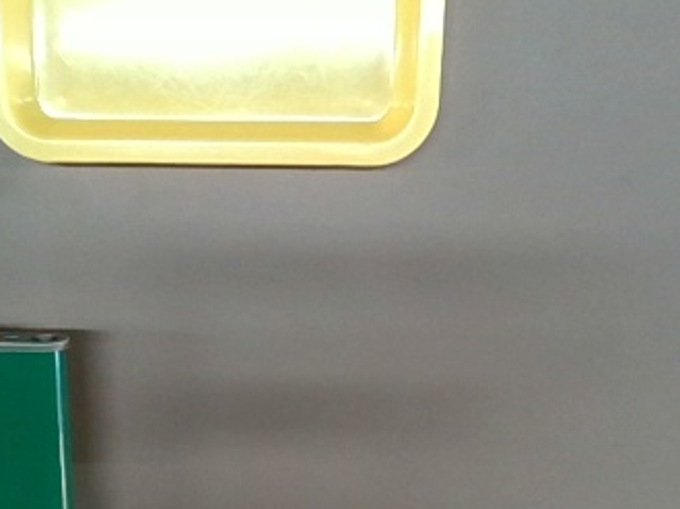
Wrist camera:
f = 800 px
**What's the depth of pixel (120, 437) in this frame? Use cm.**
52.2

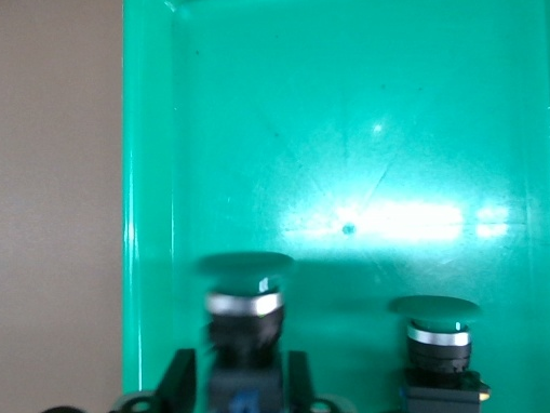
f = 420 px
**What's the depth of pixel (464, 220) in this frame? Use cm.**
21.9

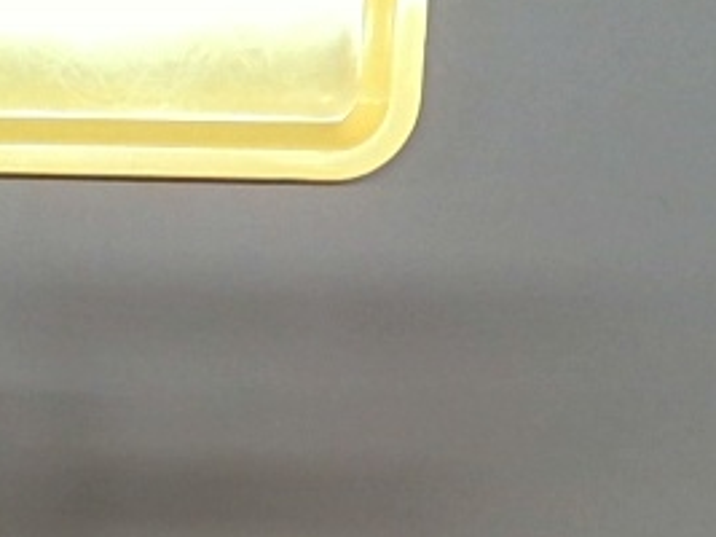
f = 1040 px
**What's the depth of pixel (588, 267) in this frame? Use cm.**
53.3

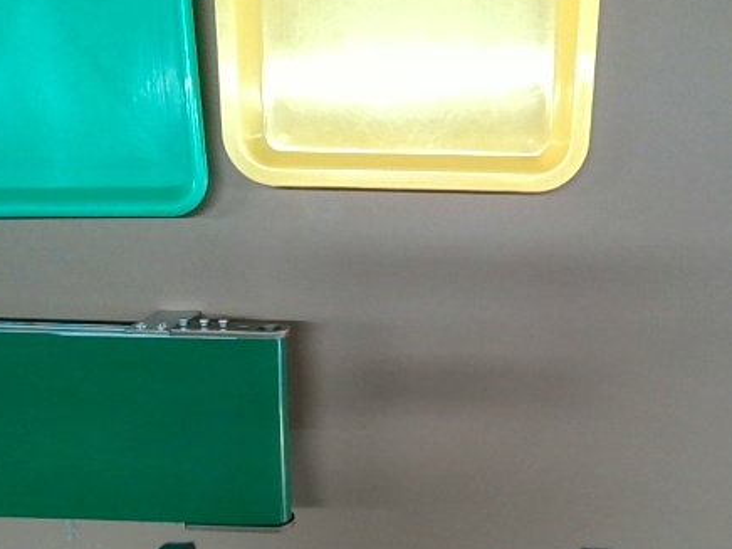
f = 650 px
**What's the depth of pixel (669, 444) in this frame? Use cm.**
51.6

